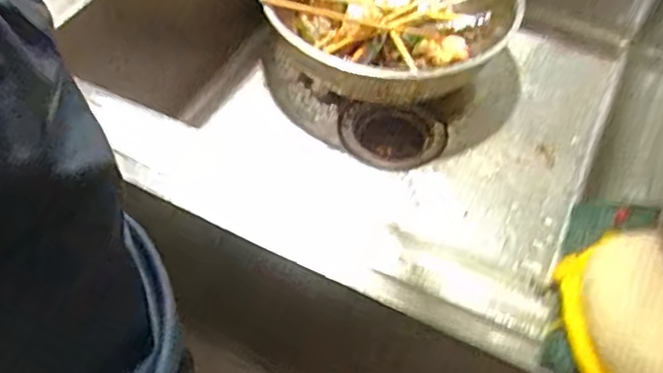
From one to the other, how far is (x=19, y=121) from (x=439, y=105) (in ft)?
1.675

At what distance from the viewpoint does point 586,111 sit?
0.647 metres

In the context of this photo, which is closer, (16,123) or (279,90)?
(16,123)

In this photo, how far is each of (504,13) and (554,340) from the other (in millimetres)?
482

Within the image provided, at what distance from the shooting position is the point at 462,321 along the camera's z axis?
1.007 ft

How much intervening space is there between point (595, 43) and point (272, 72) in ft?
1.159

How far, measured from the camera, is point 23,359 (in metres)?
0.216

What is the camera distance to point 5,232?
0.191 m

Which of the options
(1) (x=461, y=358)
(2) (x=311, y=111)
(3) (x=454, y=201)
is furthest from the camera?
(2) (x=311, y=111)

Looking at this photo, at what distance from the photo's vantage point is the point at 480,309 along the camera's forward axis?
1.007 ft

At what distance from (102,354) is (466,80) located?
1.578 ft

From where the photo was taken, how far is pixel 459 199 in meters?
0.591

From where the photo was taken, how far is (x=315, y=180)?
25.82 inches

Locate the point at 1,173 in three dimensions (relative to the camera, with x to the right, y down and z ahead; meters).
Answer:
(-0.096, -0.004, 0.178)

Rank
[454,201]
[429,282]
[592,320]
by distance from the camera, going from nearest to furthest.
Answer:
[592,320]
[429,282]
[454,201]

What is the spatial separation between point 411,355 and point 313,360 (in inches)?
2.55

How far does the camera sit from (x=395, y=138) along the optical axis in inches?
27.00

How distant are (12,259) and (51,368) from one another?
0.047 meters

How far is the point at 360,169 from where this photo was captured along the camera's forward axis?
2.025 ft

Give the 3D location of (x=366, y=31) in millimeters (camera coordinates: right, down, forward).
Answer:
(38, -168, 677)

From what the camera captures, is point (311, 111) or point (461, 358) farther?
point (311, 111)

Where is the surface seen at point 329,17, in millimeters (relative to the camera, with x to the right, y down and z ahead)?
(-3, -186, 684)

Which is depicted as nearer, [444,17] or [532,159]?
[532,159]
